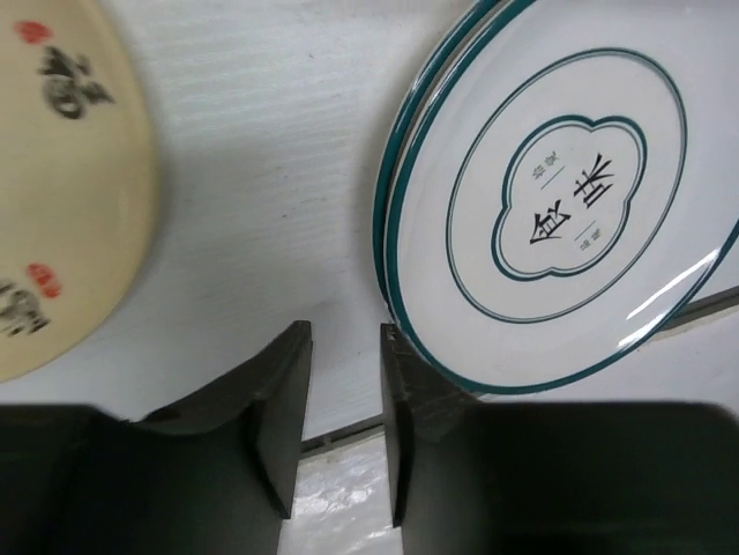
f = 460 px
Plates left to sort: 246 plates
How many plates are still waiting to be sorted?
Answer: 246 plates
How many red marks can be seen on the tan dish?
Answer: Two red marks can be seen on it.
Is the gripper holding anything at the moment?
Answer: No, its jaws are open with nothing between them.
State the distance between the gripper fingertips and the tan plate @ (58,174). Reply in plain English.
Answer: The gap from the gripper tips to the tan plate @ (58,174) is around 10 centimeters.
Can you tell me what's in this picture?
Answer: A dark gripper is open over a white surface, with a stack of white, green-rimmed plates marked with Chinese characters on the right and a round tan dish with dark and red markings on the left.
